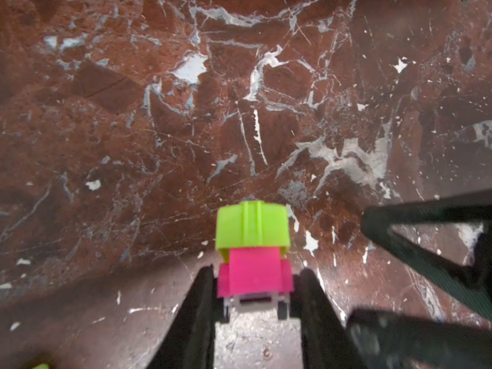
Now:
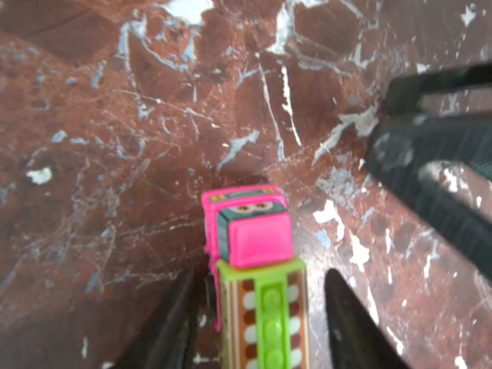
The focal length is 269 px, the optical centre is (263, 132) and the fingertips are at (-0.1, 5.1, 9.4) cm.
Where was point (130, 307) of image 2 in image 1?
[148, 272]
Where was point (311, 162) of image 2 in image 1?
[274, 176]
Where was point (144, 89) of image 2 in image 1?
[159, 128]
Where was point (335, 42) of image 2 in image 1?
[293, 90]
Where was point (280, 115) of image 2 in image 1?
[252, 144]
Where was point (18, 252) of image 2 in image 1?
[80, 233]
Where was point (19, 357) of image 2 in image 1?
[79, 300]
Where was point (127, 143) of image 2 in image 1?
[148, 164]
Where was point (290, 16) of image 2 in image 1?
[260, 74]
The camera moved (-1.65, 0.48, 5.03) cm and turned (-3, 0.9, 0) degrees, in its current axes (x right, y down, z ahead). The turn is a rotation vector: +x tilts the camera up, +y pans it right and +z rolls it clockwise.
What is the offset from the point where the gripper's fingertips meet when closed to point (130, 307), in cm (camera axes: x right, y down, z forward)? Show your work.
In image 1: (148, 272)
Lens distortion: small
Without the rotation = (148, 272) rotated by (3, -0.9, 0) degrees = (146, 255)
Shift in y = 255 - 307 = -52 px
Pixels from centre = 255 - 132 = 123 px
Depth = (focal length · move down - pixels from centre · move ahead) / shift = (269 · 0.48 - 123 · 5.03) / (-52) = (129.12 - 618.69) / (-52) = -489.57 / (-52) = 9.4 cm
Right of the camera ≈ -4.7 cm
Down from the camera ≈ 5.7 cm
From the fingertips = (right, down, depth) - fingertips = (-4.7, 5.7, 9.4) - (-0.1, 5.1, 9.4) = (-4.6, 0.6, 0.0) cm
Between the fingers? maybe
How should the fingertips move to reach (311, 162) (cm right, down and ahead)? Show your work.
In image 1: (274, 176)
Lens distortion: small
Without the rotation = (274, 176) rotated by (3, -0.9, 0) degrees = (270, 162)
Shift in x = 270 - 311 = -41 px
Pixels from centre = 270 - 263 = 7 px
Depth = (focal length · move right - pixels from centre · move ahead) / shift = (269 · (-1.65) - 7 · 5.03) / (-41) = (-443.85 - 35.21) / (-41) = -479.06 / (-41) = 11.7 cm
Right of the camera = (x - centre x) · depth / focal length = (311 - 263) · 11.7 / 269 = 2.1 cm
Down from the camera = (y - centre y) · depth / focal length = (162 - 132) · 11.7 / 269 = 1.3 cm
From the fingertips = (right, down, depth) - fingertips = (2.1, 1.3, 11.7) - (-0.1, 5.1, 9.4) = (2.2, -3.8, 2.3) cm
Between the fingers? no
